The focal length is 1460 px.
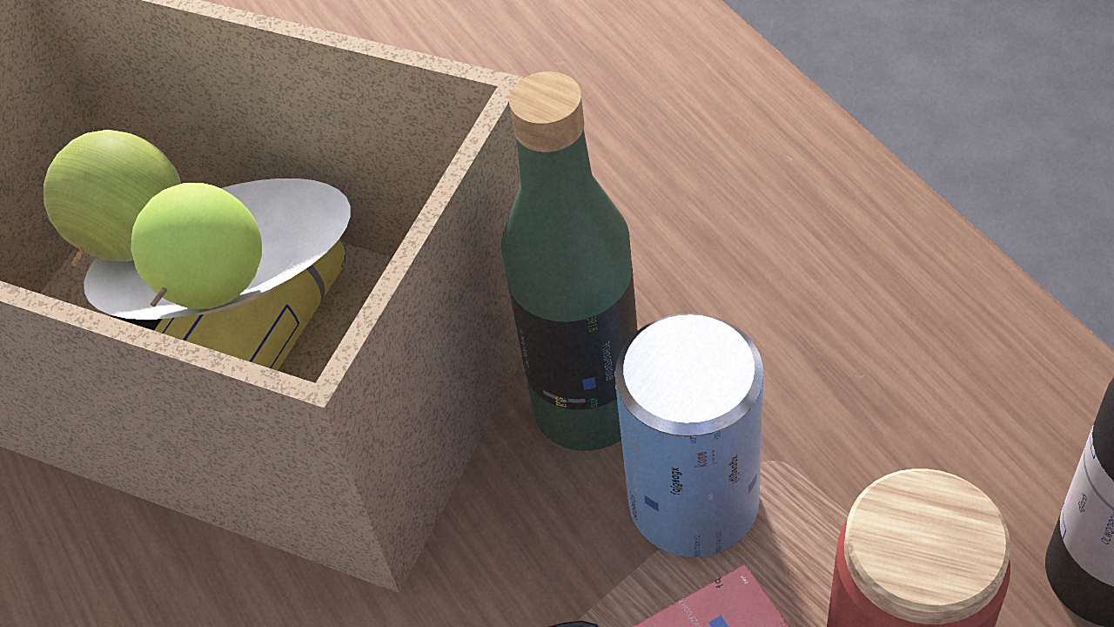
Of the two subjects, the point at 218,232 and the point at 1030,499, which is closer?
the point at 218,232

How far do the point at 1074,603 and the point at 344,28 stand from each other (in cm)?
59.0

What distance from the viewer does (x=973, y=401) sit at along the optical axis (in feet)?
2.51

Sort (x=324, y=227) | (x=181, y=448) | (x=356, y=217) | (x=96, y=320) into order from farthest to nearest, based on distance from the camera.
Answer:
(x=356, y=217) → (x=324, y=227) → (x=181, y=448) → (x=96, y=320)

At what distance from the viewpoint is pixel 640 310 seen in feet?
2.69

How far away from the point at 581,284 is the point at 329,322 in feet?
0.74

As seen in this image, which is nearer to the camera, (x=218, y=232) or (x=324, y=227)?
(x=218, y=232)

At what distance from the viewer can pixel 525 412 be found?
2.583 ft

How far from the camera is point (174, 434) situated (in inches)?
26.97

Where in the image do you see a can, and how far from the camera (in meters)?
(691,432), 0.630 meters

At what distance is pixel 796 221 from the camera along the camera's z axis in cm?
84.9

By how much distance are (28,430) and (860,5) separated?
1.63 meters

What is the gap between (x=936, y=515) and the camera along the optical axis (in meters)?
0.58

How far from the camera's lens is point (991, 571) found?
562mm

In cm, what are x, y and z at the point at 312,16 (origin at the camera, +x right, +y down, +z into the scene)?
(-16.7, -20.3, 99.7)

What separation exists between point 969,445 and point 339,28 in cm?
50.3

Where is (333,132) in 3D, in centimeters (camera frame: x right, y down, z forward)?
(-12.0, -9.7, 78.2)

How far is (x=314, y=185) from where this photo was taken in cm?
78.6
